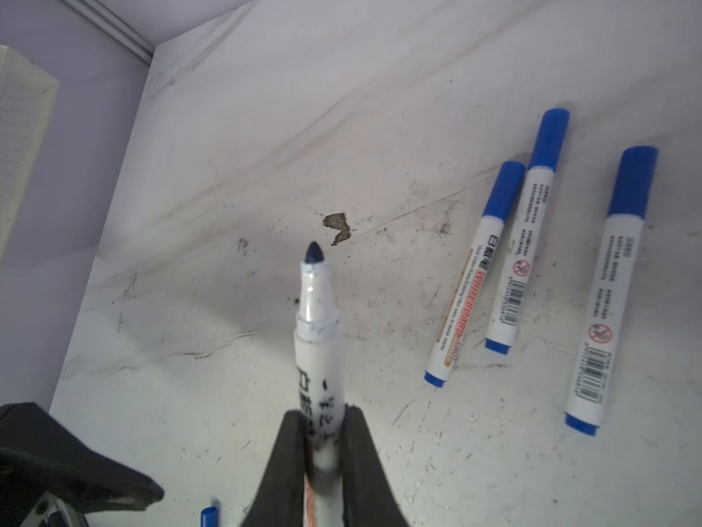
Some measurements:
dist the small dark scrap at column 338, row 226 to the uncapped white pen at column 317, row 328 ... 19 cm
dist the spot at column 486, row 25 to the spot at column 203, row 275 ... 35 cm
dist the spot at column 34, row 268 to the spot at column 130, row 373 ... 31 cm
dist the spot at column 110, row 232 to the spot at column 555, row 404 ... 64 cm
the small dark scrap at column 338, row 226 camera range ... 26 cm
